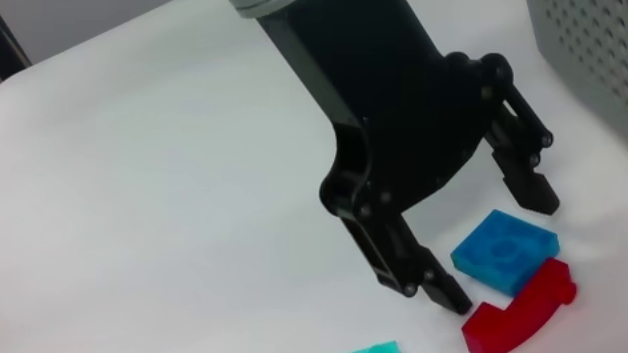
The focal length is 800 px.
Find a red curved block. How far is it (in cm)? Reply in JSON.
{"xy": [522, 309], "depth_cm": 31.7}
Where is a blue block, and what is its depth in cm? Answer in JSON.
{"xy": [503, 249], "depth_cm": 34.5}
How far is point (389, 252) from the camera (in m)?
0.299
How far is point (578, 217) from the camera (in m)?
0.359
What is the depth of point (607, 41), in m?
0.340
